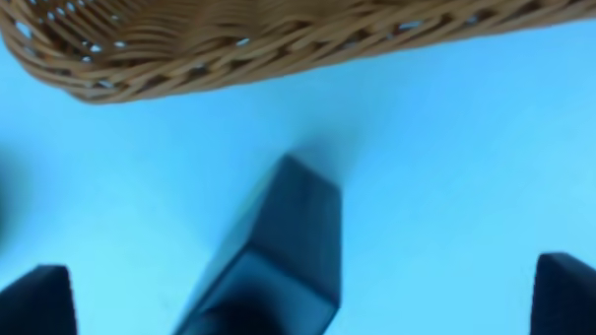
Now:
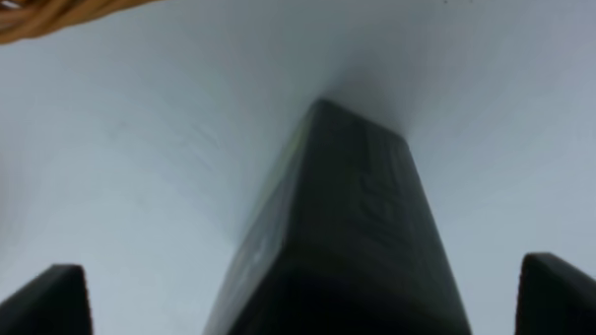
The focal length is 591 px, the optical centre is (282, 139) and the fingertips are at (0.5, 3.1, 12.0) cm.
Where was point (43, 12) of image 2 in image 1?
[125, 91]
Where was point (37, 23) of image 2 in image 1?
[120, 96]
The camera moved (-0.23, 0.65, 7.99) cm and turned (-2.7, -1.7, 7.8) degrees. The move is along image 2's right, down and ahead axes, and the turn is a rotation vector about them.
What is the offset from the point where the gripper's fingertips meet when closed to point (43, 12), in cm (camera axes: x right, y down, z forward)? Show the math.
In image 1: (125, 91)
Lens distortion: small
With the camera's turn undone = (125, 91) rotated by (2.7, 1.7, -7.8) degrees = (136, 84)
Shift in x = 136 - 43 = 93 px
Pixels from centre = 136 - 282 = -146 px
Depth = (focal length * move right - pixels from centre * move ahead) / shift = (591 * (-0.23) - (-146) * 7.99) / 93 = (-135.93 - (-1166.54)) / 93 = 1030.61 / 93 = 11.1 cm
Right of the camera = (x - centre x) * depth / focal length = (43 - 282) * 11.1 / 591 = -4.5 cm
Down from the camera = (y - centre y) * depth / focal length = (12 - 139) * 11.1 / 591 = -2.4 cm
From the fingertips = (right, down, depth) - fingertips = (-4.5, -2.4, 11.1) - (0.5, 3.1, 12.0) = (-5.0, -5.5, -0.9) cm
If I closed now, would that point be between the fingertips? no
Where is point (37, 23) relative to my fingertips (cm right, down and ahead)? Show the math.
In image 1: (120, 96)
Lens distortion: small
With the camera's turn undone = (120, 96) rotated by (2.7, 1.7, -7.8) degrees = (132, 90)
Shift in x = 132 - 37 = 95 px
Pixels from centre = 132 - 282 = -150 px
Depth = (focal length * move right - pixels from centre * move ahead) / shift = (591 * (-0.23) - (-150) * 7.99) / 95 = (-135.93 - (-1198.5)) / 95 = 1062.57 / 95 = 11.2 cm
Right of the camera = (x - centre x) * depth / focal length = (37 - 282) * 11.2 / 591 = -4.6 cm
Down from the camera = (y - centre y) * depth / focal length = (23 - 139) * 11.2 / 591 = -2.2 cm
From the fingertips = (right, down, depth) - fingertips = (-4.6, -2.2, 11.2) - (0.5, 3.1, 12.0) = (-5.1, -5.3, -0.8) cm
If I closed now, would that point be between the fingertips? no
